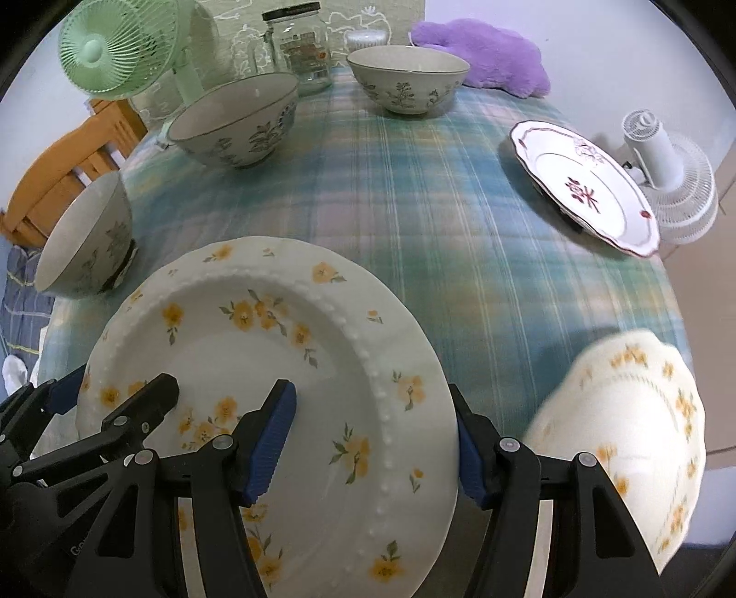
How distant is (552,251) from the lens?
174 mm

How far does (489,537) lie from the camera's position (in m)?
0.044

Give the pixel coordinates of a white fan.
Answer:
[666, 180]

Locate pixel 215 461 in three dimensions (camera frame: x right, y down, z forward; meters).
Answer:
(-0.042, 0.040, 0.063)

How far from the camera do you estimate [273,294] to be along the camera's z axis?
123mm

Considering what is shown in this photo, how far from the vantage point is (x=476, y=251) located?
0.176m

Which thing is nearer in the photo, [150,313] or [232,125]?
[150,313]

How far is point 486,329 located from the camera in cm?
15.4

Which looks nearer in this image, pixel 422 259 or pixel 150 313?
pixel 150 313

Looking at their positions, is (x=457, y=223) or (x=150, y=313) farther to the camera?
(x=457, y=223)

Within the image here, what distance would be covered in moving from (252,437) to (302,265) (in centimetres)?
7.6

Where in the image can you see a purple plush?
[487,55]

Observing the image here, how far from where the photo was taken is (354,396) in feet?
0.346

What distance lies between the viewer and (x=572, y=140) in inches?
7.96

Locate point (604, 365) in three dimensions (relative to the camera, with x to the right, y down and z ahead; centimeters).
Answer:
(11.5, 2.4, 9.9)

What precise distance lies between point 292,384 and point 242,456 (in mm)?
49

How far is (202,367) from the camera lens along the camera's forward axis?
0.128 m

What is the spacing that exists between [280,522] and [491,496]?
9.5 centimetres

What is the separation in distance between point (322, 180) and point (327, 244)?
0.068m
